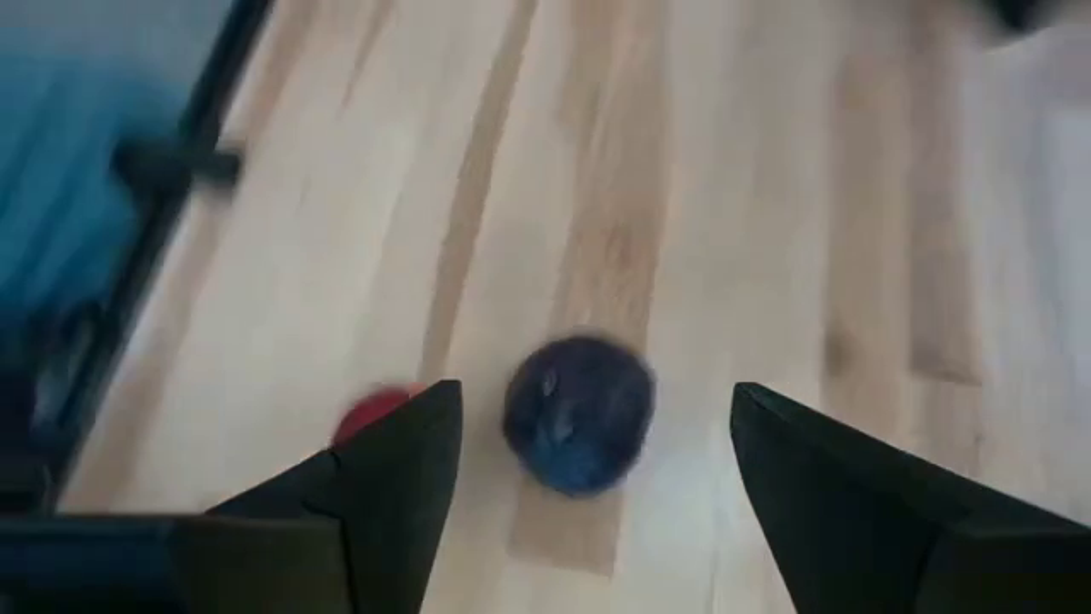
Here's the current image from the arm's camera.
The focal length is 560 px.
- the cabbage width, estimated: not found
